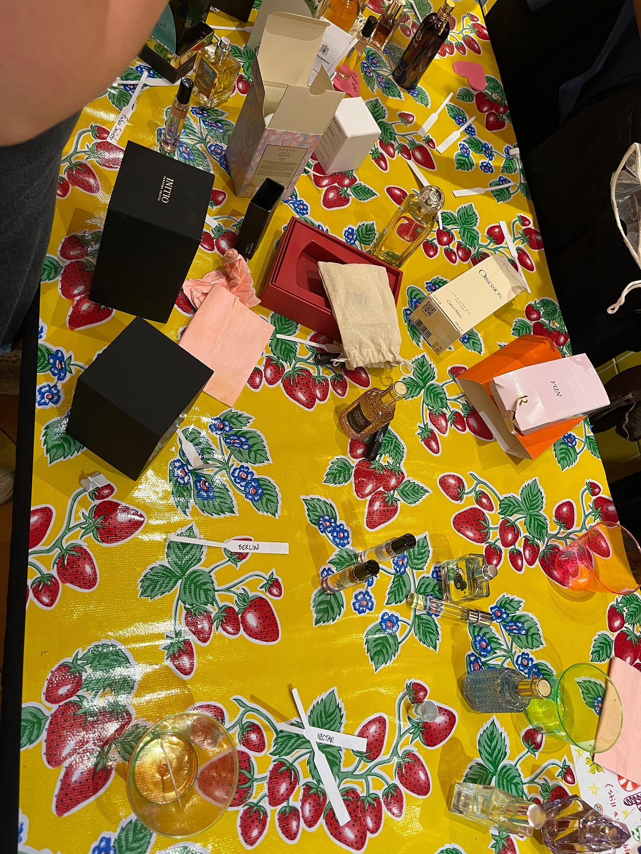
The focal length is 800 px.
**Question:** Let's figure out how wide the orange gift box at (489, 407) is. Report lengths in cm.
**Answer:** Just about 10.3 centimeters.

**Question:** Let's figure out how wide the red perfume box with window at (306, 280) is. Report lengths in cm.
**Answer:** Just about 11.4 centimeters.

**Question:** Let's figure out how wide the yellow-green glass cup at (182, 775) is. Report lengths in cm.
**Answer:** Just about 8.8 centimeters.

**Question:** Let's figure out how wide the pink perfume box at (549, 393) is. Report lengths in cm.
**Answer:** Just about 6.2 centimeters.

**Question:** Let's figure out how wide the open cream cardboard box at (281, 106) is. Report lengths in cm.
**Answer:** Just about 7.9 centimeters.

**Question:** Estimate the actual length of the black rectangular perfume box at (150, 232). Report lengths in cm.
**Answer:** It's about 12.4 centimeters long.

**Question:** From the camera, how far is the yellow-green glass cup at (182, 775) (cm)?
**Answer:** It's 55.1 centimeters away.

